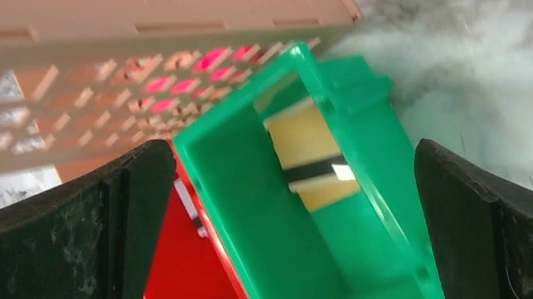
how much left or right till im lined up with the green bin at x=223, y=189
The lateral move that lines the hand up with the green bin at x=223, y=189 is 4.8 centimetres to the left.
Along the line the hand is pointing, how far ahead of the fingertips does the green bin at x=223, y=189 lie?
The approach depth from the fingertips to the green bin at x=223, y=189 is about 4.5 centimetres.
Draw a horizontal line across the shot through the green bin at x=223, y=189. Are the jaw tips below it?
No.
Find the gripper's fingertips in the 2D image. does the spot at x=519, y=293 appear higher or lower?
The spot at x=519, y=293 is lower in the 2D image.
